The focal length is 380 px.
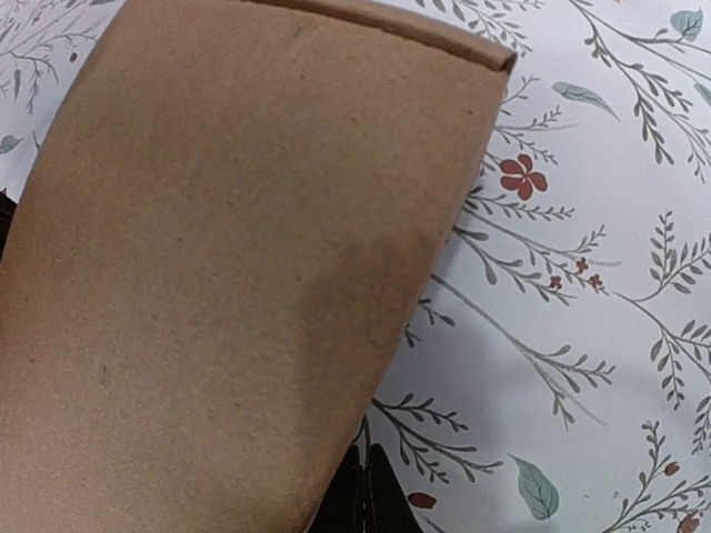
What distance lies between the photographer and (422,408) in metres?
0.099

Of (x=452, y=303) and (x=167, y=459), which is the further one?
(x=452, y=303)

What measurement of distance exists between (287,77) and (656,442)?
0.143m

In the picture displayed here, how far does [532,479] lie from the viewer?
0.092 meters

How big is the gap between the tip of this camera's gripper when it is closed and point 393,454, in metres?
0.011

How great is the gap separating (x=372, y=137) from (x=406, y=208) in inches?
0.52

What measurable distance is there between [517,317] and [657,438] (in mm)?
67

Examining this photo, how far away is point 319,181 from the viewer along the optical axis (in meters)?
0.060

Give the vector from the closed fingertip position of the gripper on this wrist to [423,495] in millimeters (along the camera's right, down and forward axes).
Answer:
(18, 15, 3)

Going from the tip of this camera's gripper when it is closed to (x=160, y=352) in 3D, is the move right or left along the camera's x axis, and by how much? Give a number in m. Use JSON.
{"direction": "left", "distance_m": 0.036}

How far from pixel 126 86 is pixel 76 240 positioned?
0.033 meters

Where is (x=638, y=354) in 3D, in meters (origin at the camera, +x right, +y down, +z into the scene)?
(0.085, 0.027, 0.090)

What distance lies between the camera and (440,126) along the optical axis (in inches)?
2.38

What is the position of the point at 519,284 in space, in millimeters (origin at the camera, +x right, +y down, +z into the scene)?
(45, 6, 99)

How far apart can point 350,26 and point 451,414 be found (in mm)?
98

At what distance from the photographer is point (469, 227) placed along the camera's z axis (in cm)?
10.3

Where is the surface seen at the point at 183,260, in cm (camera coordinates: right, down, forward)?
(-2.9, -0.1, 6.0)

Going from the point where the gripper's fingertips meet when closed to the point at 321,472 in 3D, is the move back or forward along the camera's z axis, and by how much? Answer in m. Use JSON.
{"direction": "back", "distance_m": 0.033}

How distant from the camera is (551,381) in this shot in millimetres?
94

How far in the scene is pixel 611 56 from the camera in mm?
100

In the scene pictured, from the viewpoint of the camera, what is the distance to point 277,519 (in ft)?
0.192

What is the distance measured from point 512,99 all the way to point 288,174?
0.083 meters

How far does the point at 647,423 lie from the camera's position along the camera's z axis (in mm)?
87

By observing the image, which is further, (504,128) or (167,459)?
(504,128)

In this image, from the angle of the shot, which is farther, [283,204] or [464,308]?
[464,308]
